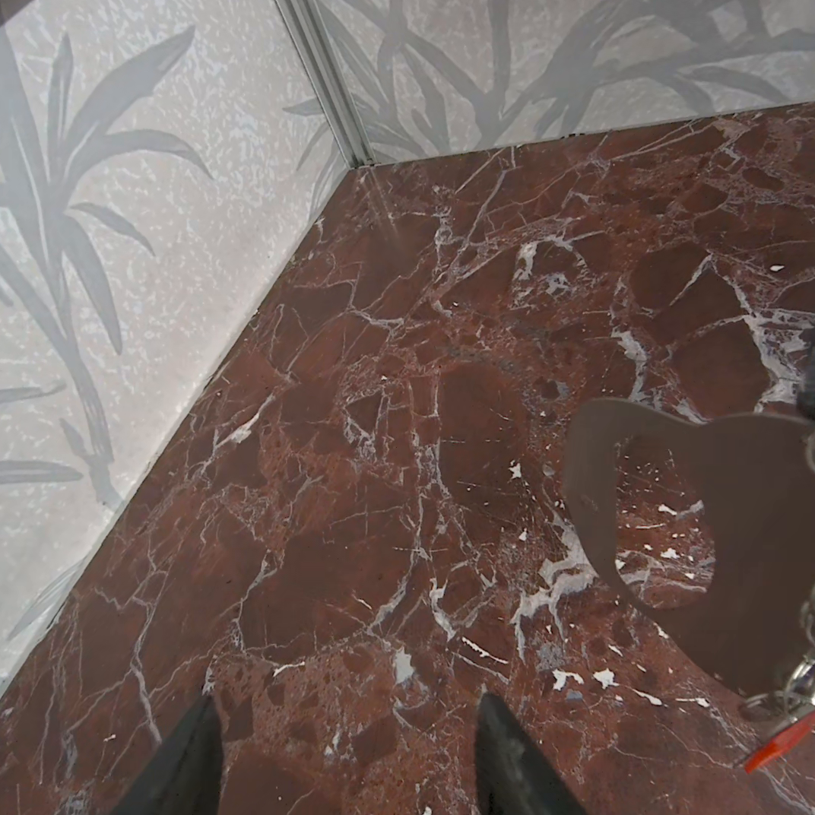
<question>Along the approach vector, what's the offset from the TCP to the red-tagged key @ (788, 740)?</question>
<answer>9.4 centimeters</answer>
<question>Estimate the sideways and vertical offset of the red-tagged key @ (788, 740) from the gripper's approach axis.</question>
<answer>21.5 centimeters right / 14.7 centimeters down</answer>
